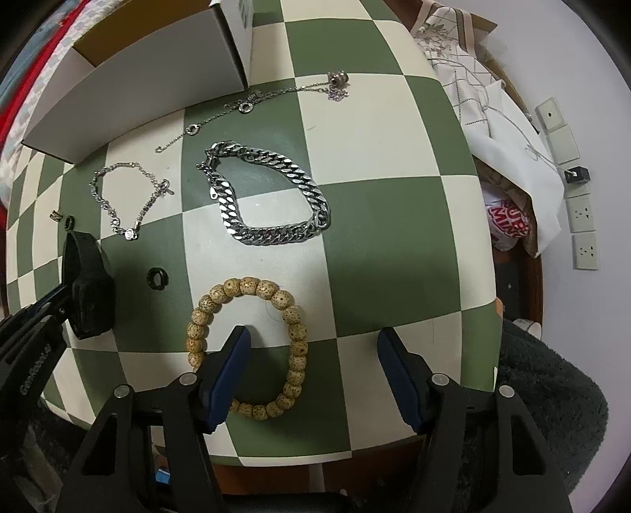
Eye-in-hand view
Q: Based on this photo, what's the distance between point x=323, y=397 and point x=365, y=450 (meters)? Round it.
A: 0.05
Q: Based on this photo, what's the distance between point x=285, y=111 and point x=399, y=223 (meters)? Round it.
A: 0.09
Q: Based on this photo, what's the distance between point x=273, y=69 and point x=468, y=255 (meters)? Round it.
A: 0.17
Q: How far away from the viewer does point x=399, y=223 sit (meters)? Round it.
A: 0.12
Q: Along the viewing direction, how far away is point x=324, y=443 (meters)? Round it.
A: 0.12
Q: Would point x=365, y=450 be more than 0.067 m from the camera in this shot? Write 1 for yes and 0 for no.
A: 1
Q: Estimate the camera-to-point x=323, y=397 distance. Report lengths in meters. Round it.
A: 0.12
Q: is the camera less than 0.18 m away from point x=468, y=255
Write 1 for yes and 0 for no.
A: 1
